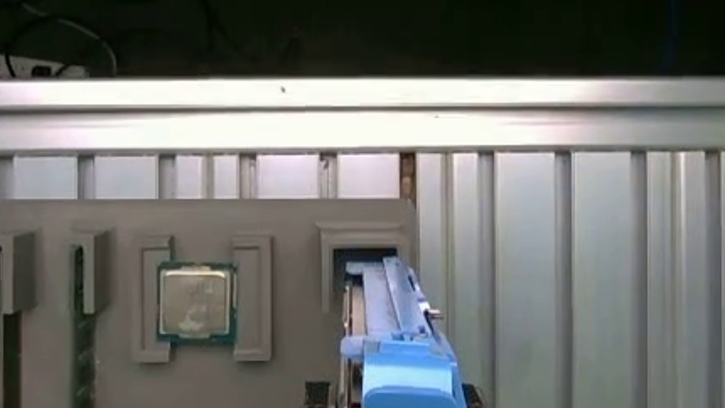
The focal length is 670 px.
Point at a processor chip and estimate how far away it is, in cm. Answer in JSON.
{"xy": [193, 300], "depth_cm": 31.1}
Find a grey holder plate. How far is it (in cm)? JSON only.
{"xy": [292, 390], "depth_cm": 32.5}
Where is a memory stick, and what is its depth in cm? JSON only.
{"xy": [81, 365], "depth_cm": 30.4}
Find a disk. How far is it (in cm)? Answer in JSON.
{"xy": [386, 322], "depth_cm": 17.9}
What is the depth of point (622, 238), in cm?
34.4
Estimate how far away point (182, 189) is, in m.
0.33
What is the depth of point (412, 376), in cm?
13.0
